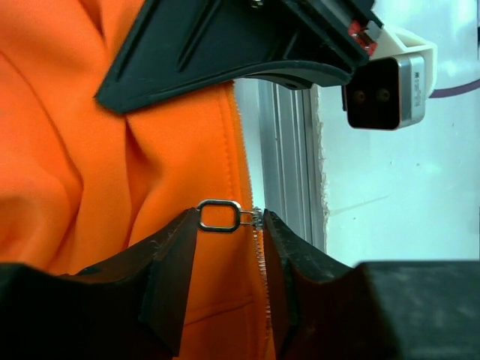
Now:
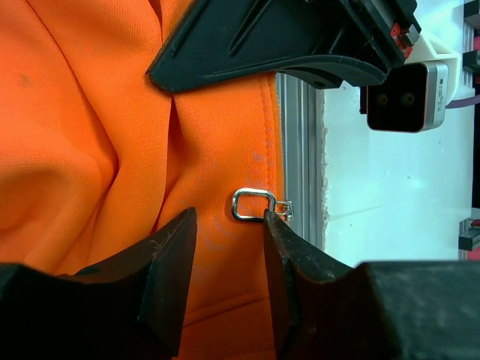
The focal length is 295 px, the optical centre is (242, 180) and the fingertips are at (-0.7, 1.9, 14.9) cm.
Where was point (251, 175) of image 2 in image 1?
[214, 186]
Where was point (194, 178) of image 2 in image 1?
[160, 193]
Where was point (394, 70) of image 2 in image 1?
[359, 69]
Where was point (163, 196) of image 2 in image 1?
[130, 213]
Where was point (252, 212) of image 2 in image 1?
[217, 223]
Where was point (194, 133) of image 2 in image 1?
[152, 151]
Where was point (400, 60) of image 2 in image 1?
[363, 58]
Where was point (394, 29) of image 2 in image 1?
[353, 27]
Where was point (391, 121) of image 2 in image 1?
[370, 119]
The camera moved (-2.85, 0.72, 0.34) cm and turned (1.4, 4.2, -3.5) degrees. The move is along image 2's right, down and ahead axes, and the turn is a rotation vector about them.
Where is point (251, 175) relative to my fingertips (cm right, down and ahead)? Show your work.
Match in image 1: (214, 186)
Lens distortion: small
Corrected for the turn = (214, 186) rotated by (-1.4, -4.2, 3.5) degrees = (191, 191)
Parallax in x = 191 - 251 = -60 px
Pixels from centre = 191 - 242 = -51 px
Depth = (focal length × move right - pixels from centre × move ahead) / parallax = (295 × (-2.85) - (-51) × 0.34) / (-60) = (-840.75 - (-17.34)) / (-60) = -823.41 / (-60) = 13.7 cm
Right of the camera = (x - centre x) × depth / focal length = (251 - 242) × 13.7 / 295 = 0.4 cm
Down from the camera = (y - centre y) × depth / focal length = (175 - 180) × 13.7 / 295 = -0.2 cm
Offset = (right, down, depth) - fingertips = (0.4, -0.2, 13.7) - (-0.7, 1.9, 14.9) = (1.1, -2.1, -1.2) cm
Would closing now pinch that exact spot? no
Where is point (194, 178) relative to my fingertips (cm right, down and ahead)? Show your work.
Match in image 1: (160, 193)
Lens distortion: small
Corrected for the turn = (160, 193) rotated by (-1.4, -4.2, 3.5) degrees = (135, 195)
Parallax in x = 135 - 194 = -59 px
Pixels from centre = 135 - 242 = -107 px
Depth = (focal length × move right - pixels from centre × move ahead) / parallax = (295 × (-2.85) - (-107) × 0.34) / (-59) = (-840.75 - (-36.38)) / (-59) = -804.37 / (-59) = 13.6 cm
Right of the camera = (x - centre x) × depth / focal length = (194 - 242) × 13.6 / 295 = -2.2 cm
Down from the camera = (y - centre y) × depth / focal length = (178 - 180) × 13.6 / 295 = -0.1 cm
Offset = (right, down, depth) - fingertips = (-2.2, -0.1, 13.6) - (-0.7, 1.9, 14.9) = (-1.5, -2.0, -1.3) cm
Would closing now pinch that exact spot? no
